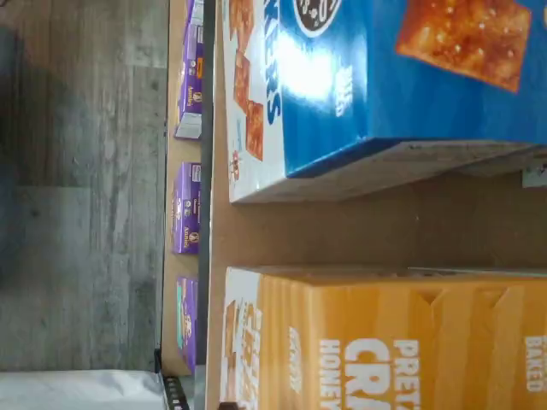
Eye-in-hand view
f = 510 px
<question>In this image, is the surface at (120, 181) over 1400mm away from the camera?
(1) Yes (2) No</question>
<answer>(2) No</answer>
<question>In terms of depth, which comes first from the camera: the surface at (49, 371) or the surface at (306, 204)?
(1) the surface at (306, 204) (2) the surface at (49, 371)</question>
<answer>(1) the surface at (306, 204)</answer>
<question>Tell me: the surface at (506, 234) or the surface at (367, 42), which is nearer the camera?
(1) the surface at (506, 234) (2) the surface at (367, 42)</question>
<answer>(2) the surface at (367, 42)</answer>
